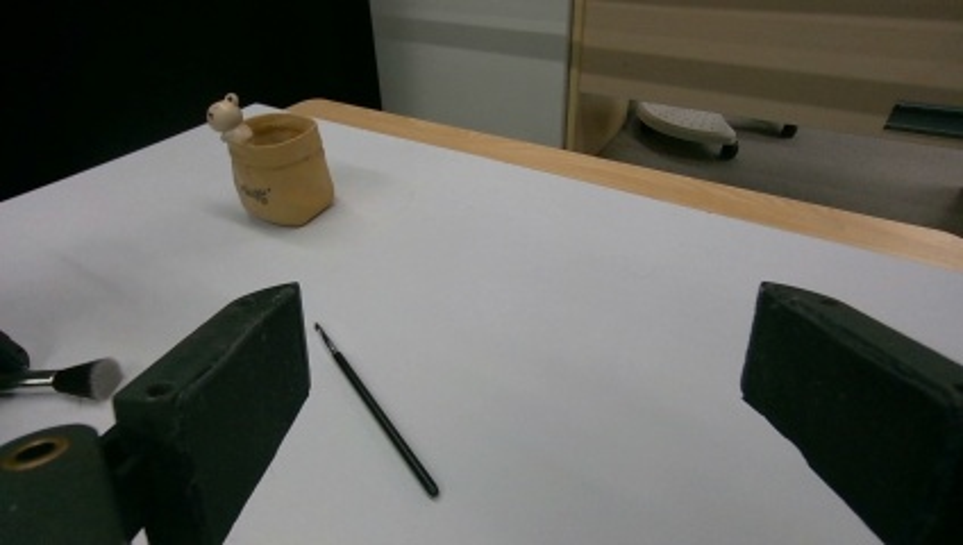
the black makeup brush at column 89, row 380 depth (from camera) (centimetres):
28.1
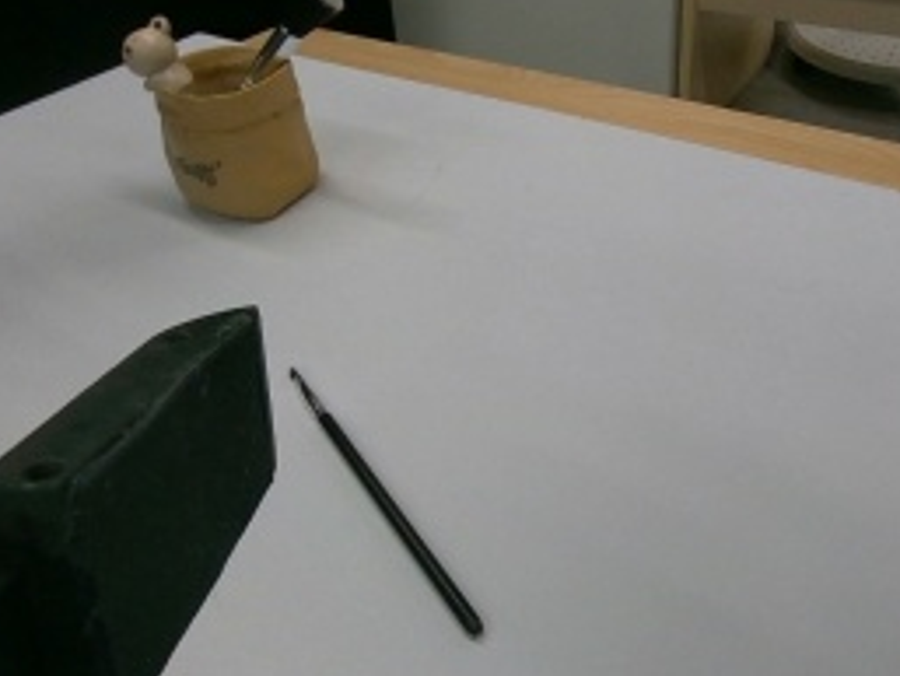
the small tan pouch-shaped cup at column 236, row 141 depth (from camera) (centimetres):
40.1
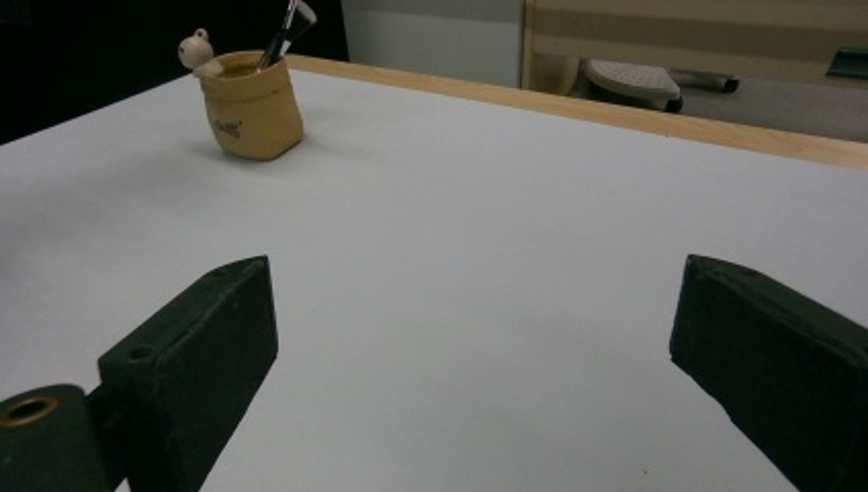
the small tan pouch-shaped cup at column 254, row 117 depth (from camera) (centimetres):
38.1
